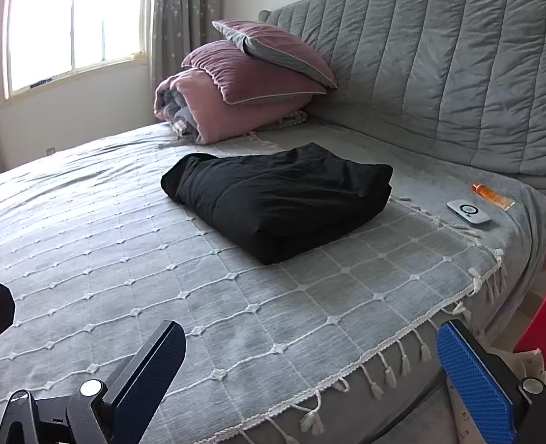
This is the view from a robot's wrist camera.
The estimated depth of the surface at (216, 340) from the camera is 32.5 centimeters.
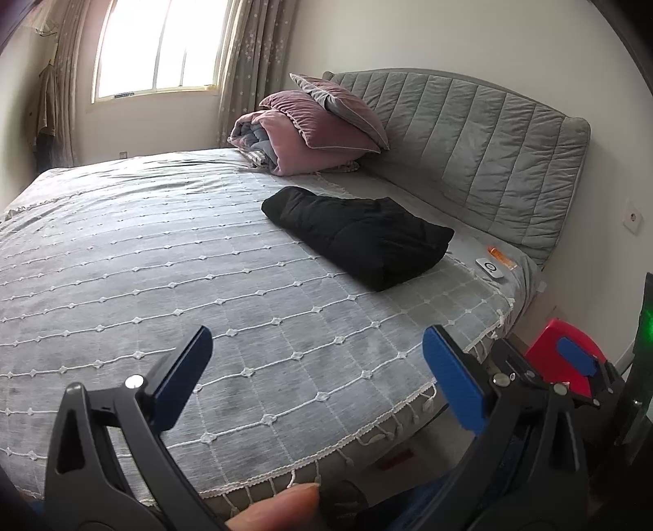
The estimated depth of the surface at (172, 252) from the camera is 48.4 centimeters.
